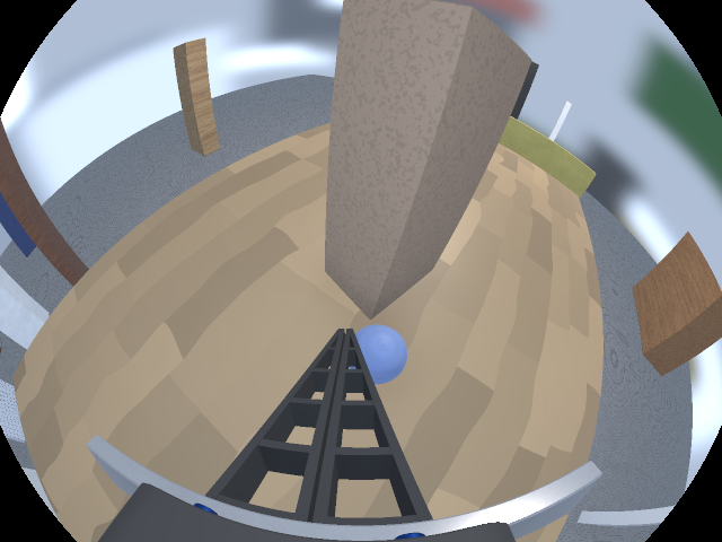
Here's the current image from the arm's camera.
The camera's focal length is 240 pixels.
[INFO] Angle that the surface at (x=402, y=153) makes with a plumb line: 0 degrees
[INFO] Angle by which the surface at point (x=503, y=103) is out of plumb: 0 degrees
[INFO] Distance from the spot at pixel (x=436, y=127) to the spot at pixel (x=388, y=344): 13.6cm
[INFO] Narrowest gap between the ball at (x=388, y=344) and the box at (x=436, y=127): 1.7cm
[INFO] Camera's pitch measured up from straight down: 37 degrees
